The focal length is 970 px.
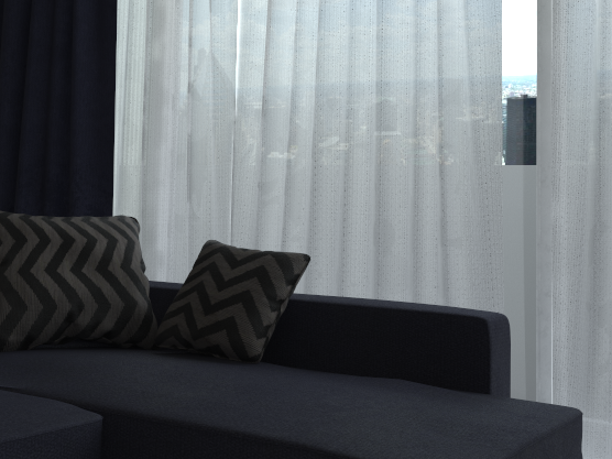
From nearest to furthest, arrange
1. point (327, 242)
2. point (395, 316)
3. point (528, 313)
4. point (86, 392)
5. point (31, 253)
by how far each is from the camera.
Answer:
point (86, 392), point (395, 316), point (31, 253), point (528, 313), point (327, 242)

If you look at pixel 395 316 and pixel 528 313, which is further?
pixel 528 313

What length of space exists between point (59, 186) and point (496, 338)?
232 centimetres

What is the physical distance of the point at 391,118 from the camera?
3.55m

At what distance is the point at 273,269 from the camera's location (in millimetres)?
2976

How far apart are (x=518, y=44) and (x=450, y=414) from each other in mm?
1598

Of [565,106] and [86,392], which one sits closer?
[86,392]

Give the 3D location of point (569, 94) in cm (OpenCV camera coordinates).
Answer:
(86, -44, 319)

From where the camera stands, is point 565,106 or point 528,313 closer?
point 565,106

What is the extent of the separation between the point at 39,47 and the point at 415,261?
2054 millimetres

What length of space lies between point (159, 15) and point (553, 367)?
2.14 metres

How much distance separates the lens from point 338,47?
3.69 metres

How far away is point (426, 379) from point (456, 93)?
112cm

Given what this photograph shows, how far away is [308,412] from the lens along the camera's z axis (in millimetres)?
2243

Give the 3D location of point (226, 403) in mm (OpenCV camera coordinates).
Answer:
(-186, 397, 2294)

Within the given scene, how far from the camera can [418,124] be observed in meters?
3.50

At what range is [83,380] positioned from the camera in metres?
2.48

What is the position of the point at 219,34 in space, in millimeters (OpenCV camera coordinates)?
(-356, -804, 3954)

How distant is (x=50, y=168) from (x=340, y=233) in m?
1.47

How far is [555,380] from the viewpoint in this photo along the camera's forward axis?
10.6 feet

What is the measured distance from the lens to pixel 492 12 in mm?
3364

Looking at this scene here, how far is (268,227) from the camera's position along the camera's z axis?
3.82 metres

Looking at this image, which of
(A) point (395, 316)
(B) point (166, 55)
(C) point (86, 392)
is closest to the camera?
(C) point (86, 392)
